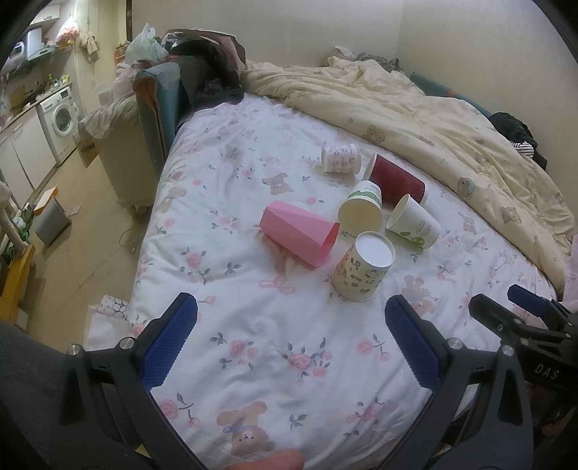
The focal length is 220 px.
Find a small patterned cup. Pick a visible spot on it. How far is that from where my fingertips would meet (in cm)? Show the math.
Where the fingertips would meet: at (290, 289), depth ≈ 13.1 cm
Small patterned cup: at (341, 157), depth ≈ 41.9 cm
Ahead = object depth - fingertip depth = 41.9 - 13.1 = 28.8 cm
Right of the fingertips ≈ 10.3 cm
Down from the fingertips ≈ -18.3 cm
Distance = √(ahead² + right² + down²) = √(28.8² + 10.3² + (-18.3)²) = 35.6 cm
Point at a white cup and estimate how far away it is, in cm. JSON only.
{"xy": [414, 222], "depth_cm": 30.5}
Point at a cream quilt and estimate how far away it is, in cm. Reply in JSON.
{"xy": [434, 119], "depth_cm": 65.8}
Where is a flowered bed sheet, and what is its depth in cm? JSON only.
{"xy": [253, 325], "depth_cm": 22.7}
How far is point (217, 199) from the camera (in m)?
0.358
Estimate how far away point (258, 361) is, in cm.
20.1
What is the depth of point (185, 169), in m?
0.388
